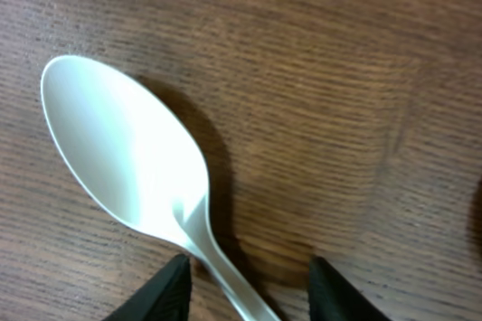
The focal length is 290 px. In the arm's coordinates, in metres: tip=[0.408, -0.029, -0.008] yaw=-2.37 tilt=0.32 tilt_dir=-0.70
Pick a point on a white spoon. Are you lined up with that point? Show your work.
White spoon: at (129, 150)
Where the gripper would land: (248, 262)
Error right in the image ≈ -0.039 m
Error up in the image ≈ 0.038 m
Image right, in the arm's axes = (cos(yaw), sin(yaw)) = (cos(-2.37), sin(-2.37)) = (-0.717, -0.697)
Image up, in the arm's axes = (-sin(yaw), cos(yaw)) = (0.697, -0.717)
Move = error right × image right + error up × image up = -0.039 × (-0.717, -0.697) + 0.038 × (0.697, -0.717) = (0.054, 0.000) m
Goal = tip + move = (0.408, -0.029) + (0.054, 0.000) = (0.462, -0.029) m
Distance to move = √(0.054² + 0.000²) = 0.054 m
Lined up (within 0.02 m)? 0.054 ≥ 0.02, so no
